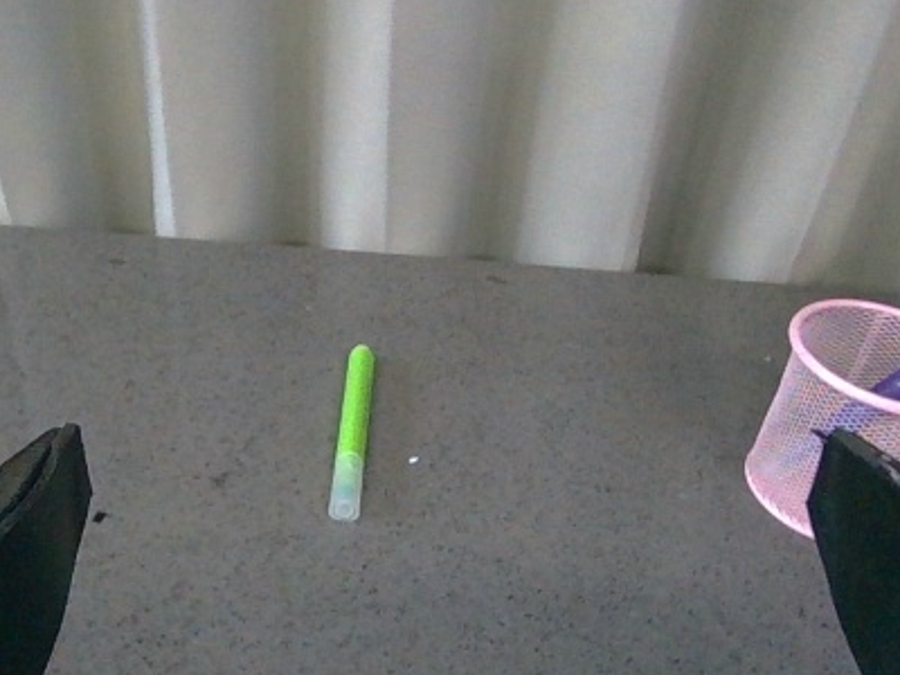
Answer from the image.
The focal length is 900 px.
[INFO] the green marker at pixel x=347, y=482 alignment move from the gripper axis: 14 mm left, 253 mm down
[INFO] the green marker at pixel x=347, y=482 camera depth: 462 mm
